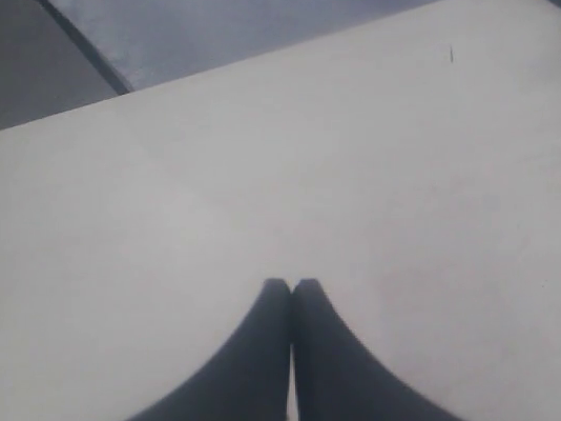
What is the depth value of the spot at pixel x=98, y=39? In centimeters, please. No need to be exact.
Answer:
85 cm
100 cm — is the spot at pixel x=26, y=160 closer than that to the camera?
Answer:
Yes
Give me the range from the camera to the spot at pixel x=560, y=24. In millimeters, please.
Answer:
456 mm
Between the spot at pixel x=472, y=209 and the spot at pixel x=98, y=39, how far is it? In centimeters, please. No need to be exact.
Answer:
70 cm
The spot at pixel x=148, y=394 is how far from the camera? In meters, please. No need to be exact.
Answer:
0.39 m
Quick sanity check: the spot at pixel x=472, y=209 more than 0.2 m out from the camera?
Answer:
Yes
